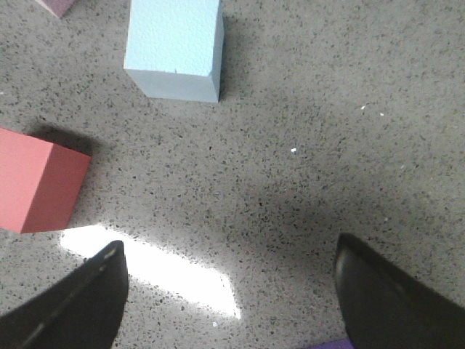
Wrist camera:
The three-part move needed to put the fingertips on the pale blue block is 0.040 m to the left, 0.068 m up and 0.152 m forward.
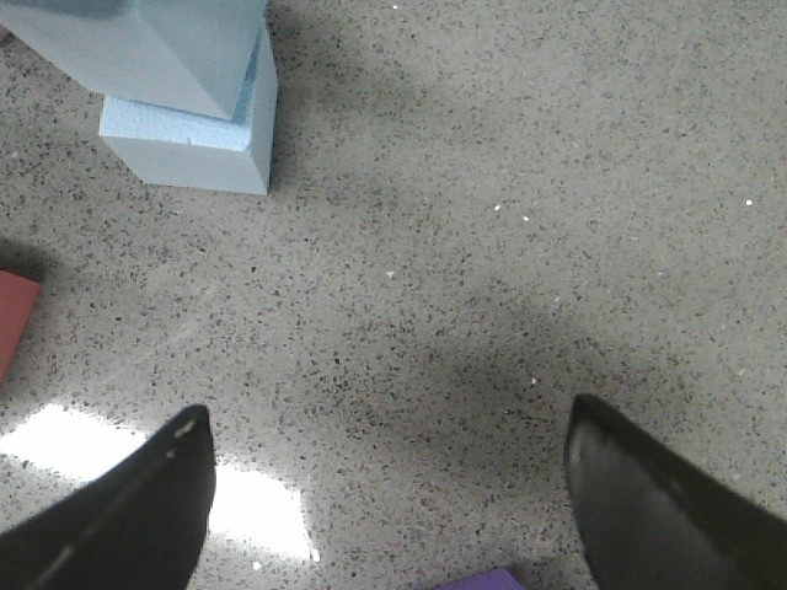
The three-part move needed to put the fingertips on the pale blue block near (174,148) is 0.091 m to the left, 0.035 m up and 0.151 m forward.
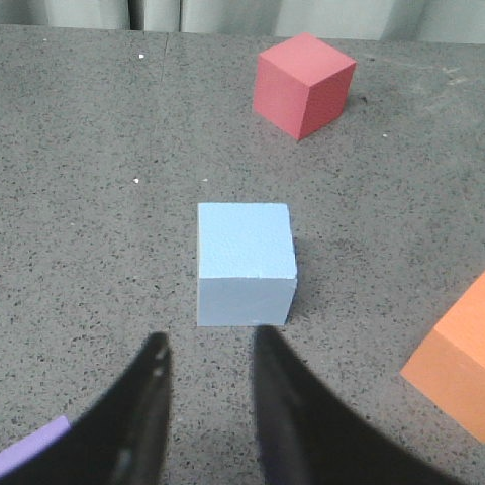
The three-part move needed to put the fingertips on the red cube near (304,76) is 0.074 m to the right, 0.045 m up and 0.340 m forward.
